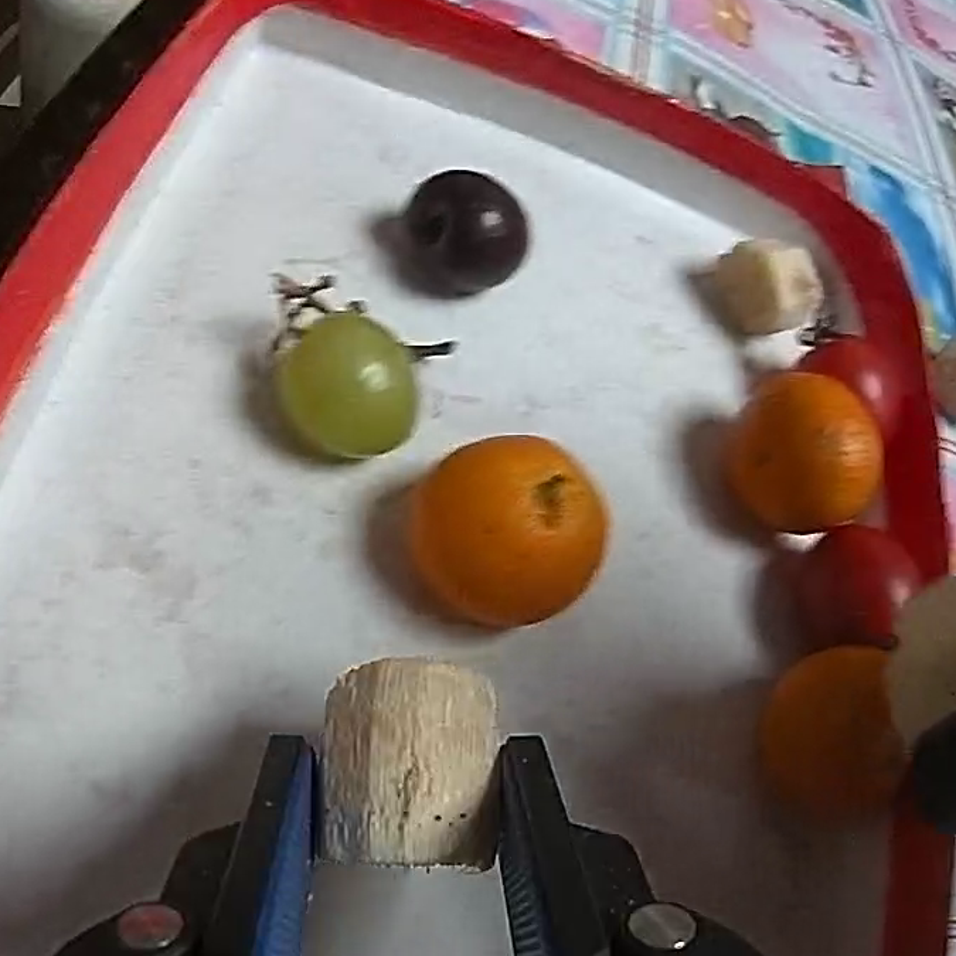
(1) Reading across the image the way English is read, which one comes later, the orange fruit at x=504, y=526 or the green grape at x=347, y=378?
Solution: the orange fruit
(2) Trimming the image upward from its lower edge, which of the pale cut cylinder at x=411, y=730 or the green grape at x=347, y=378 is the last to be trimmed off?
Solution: the green grape
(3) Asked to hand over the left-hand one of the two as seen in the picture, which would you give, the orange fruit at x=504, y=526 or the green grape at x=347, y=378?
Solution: the green grape
